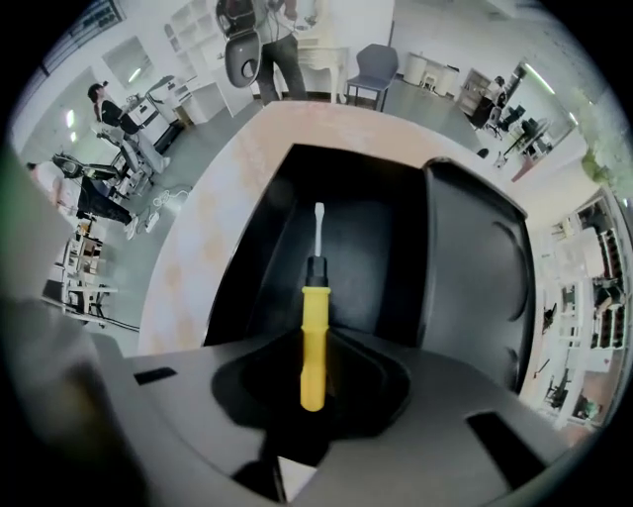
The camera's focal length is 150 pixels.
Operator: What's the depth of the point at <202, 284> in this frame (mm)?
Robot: about 155 mm
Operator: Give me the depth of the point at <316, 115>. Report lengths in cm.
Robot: about 23.6 cm
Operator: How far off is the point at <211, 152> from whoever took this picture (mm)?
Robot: about 1465 mm
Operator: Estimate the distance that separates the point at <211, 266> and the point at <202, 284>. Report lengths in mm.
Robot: about 25 mm
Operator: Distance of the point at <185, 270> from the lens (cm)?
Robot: about 16.4 cm
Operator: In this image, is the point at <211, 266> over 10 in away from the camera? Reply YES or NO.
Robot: NO
